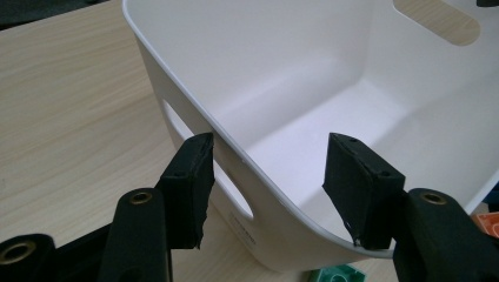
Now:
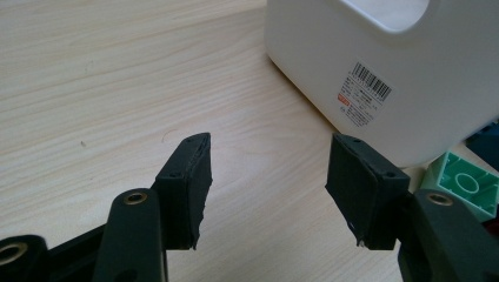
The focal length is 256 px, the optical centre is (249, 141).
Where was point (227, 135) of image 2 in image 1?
hidden
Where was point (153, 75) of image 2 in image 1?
[70, 188]
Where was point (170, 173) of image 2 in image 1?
on the gripper
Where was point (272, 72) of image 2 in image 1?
hidden
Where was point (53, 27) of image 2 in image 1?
out of view
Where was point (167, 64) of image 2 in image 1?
[84, 170]
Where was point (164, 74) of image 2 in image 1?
[80, 185]
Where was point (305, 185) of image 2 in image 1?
out of view
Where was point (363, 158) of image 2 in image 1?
on the gripper
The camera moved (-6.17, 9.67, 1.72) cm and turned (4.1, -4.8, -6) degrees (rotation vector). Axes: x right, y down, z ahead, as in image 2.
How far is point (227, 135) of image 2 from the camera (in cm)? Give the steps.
In image 1: hidden, so can't triangulate
Estimated depth ≈ 18.5 cm
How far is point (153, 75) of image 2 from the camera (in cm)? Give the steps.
In image 1: (70, 188)
Lens distortion: small
Corrected for the turn = (70, 188) rotated by (-4.1, 4.8, 6) degrees = (94, 187)
Parallax in y = 187 - 75 = 112 px
Pixels from centre = 187 - 141 = 46 px
Depth = (focal length * move down - pixels from centre * move ahead) / parallax = (256 * 9.67 - 46 * 1.72) / 112 = (2475.52 - 79.12) / 112 = 2396.4 / 112 = 21.4 cm
